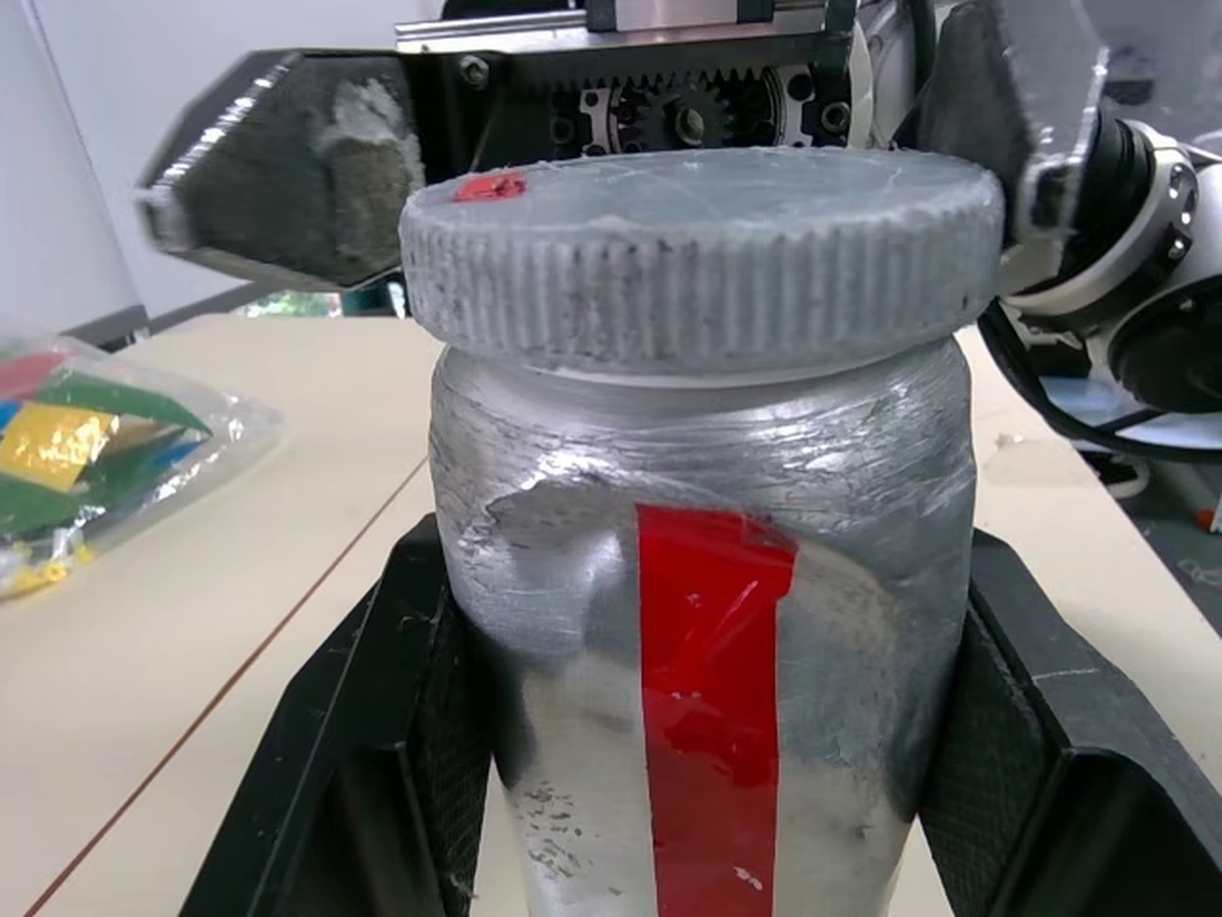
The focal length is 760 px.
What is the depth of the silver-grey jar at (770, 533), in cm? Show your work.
Actual size ~ 4.6 cm
Opposite edges: (440, 533), (970, 533)
Size in pixels = 970 - 440 = 530 px
Distance from the camera = focal length * actual size / size in pixels = 760 * 4.6 / 530 = 6.6 cm
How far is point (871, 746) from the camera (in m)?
0.065
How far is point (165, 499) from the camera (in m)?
0.374
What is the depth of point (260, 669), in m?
0.292
